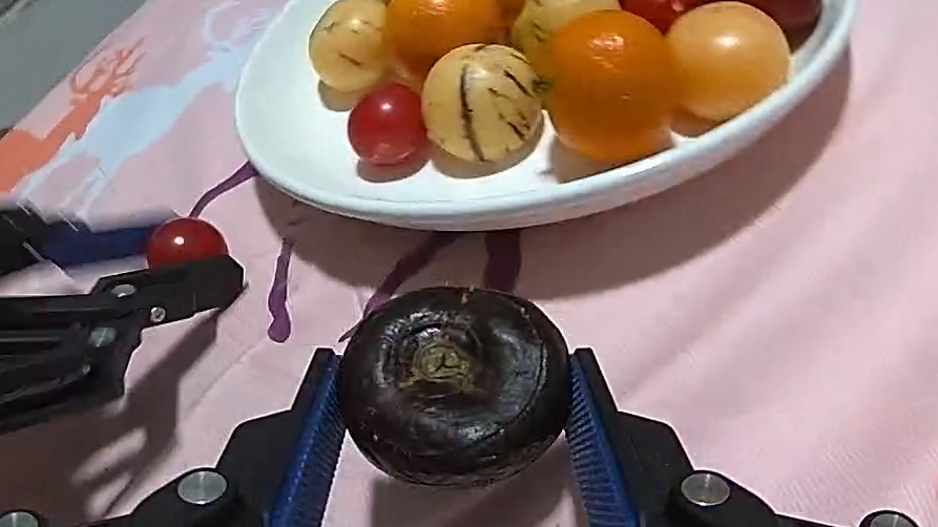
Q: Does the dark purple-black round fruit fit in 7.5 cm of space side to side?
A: yes
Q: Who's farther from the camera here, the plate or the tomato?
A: The tomato, I'd say.
